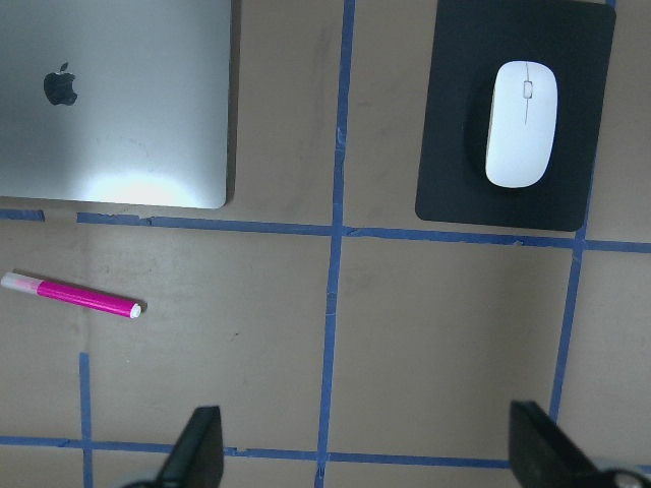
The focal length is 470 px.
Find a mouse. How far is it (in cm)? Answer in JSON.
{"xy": [522, 124], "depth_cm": 42.1}
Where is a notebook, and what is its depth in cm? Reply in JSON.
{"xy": [111, 102], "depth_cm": 43.1}
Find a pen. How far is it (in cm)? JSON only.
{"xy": [72, 294], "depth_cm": 45.9}
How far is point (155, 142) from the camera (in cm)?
43.8
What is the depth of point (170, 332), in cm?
47.5
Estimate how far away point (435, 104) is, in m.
0.44
